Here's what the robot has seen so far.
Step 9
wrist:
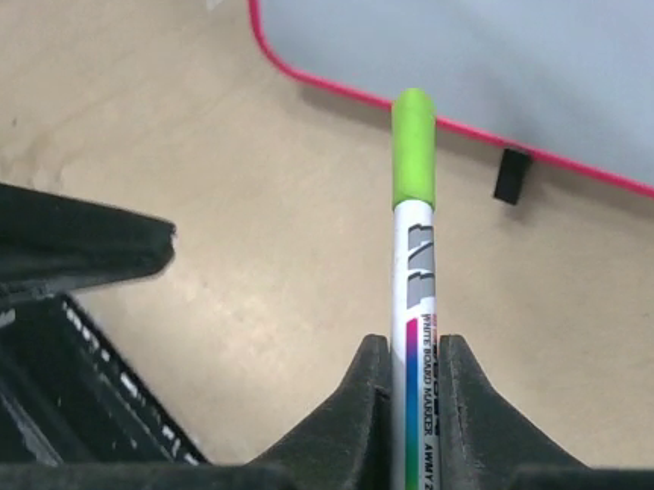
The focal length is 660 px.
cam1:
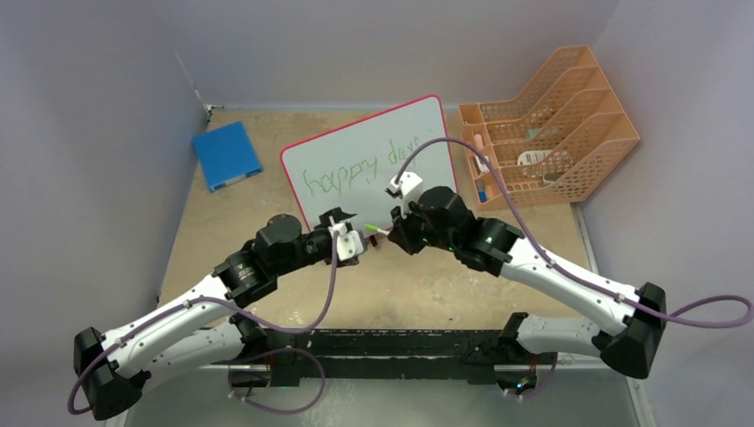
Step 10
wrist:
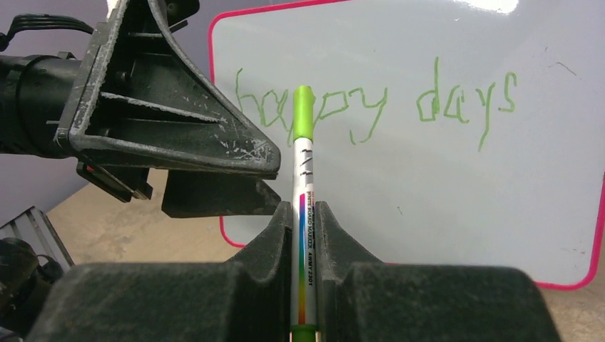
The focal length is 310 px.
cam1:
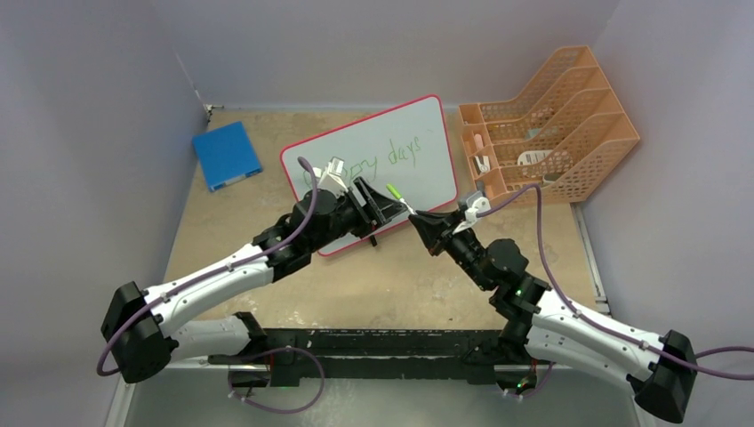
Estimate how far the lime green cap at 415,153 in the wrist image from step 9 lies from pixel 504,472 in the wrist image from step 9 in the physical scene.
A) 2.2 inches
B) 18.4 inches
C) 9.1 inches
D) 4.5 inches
D)
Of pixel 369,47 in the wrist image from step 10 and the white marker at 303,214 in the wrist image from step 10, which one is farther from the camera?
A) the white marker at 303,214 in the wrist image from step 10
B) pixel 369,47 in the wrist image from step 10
B)
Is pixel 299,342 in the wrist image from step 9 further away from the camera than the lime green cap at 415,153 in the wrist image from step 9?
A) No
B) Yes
B)
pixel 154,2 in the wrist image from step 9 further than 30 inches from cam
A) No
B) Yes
A)
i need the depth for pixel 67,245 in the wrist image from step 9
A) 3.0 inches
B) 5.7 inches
B)
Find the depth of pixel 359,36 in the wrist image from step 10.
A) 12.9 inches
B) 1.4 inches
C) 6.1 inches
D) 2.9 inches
A)
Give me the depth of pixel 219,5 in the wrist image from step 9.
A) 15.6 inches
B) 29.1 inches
A)
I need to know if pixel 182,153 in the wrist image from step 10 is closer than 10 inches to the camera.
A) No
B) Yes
B)
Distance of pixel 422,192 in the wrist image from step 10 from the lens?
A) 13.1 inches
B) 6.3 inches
A)
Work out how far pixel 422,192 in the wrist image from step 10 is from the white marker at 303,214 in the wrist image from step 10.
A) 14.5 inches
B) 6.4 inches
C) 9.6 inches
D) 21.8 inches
C)
